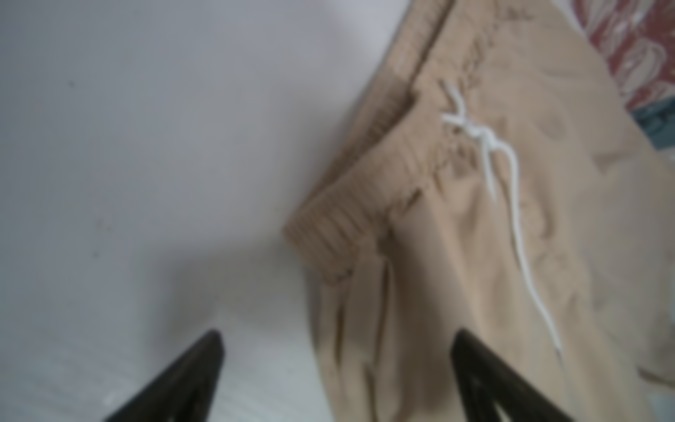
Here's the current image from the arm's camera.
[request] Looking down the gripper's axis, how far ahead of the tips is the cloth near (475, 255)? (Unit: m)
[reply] 0.056 metres
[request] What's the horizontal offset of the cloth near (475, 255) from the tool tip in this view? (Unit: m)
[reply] Right by 0.088 metres
